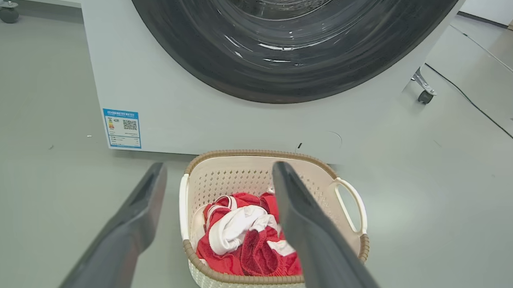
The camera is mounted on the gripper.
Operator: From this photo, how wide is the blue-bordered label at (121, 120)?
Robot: 74 mm.
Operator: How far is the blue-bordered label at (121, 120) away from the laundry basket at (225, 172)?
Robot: 247 mm.
